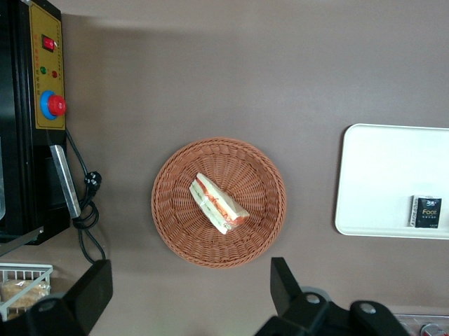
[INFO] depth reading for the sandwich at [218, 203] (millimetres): 550
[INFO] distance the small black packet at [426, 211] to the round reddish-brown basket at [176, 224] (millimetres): 583
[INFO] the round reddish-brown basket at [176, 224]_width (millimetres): 292
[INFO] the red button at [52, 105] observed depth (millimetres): 535
